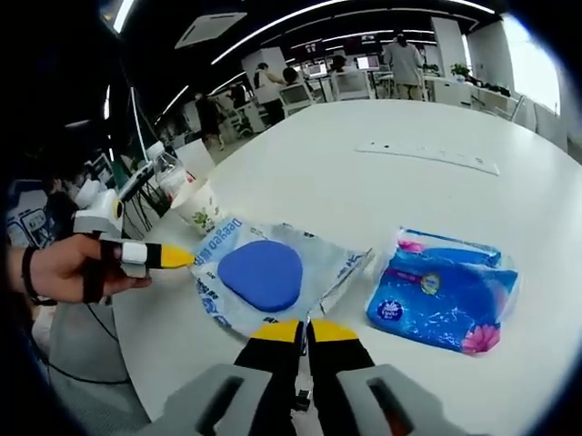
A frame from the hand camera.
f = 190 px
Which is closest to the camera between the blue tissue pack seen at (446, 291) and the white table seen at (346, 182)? blue tissue pack
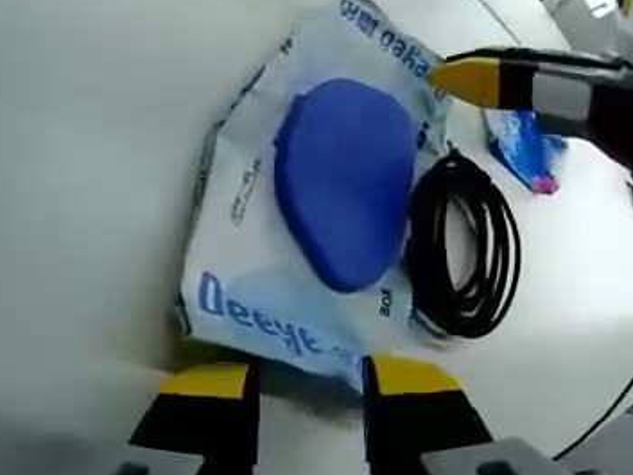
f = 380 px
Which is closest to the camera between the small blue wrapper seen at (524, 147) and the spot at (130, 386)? spot at (130, 386)
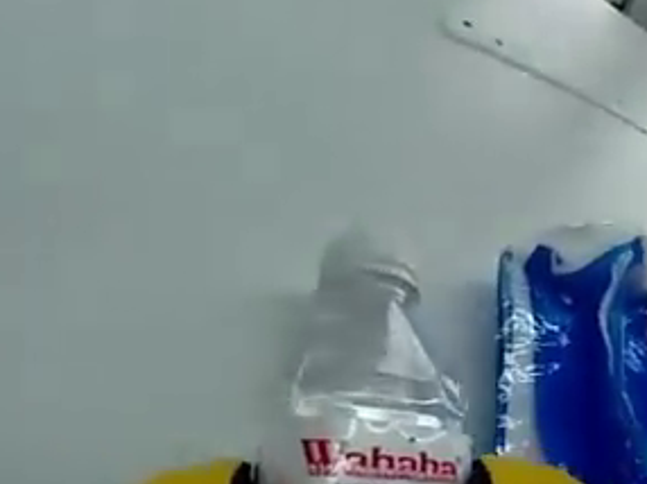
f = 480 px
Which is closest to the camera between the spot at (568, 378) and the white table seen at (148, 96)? spot at (568, 378)
